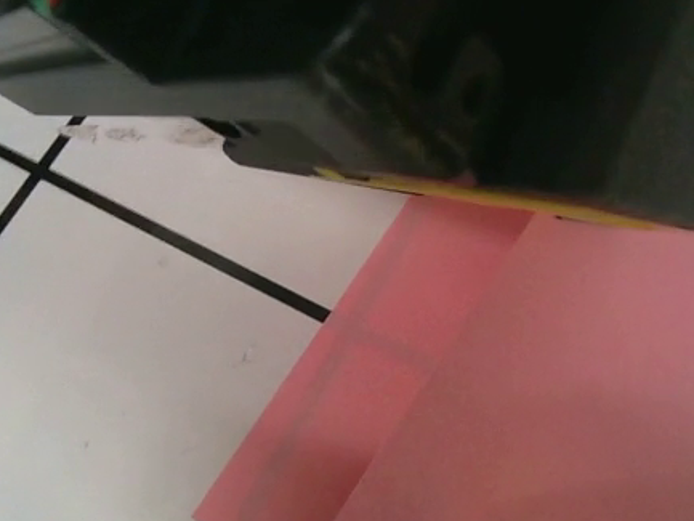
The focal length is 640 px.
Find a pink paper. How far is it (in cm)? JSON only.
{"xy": [374, 355], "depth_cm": 15.6}
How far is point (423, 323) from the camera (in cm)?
15.8
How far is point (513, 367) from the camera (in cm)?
15.2
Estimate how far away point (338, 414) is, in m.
0.153
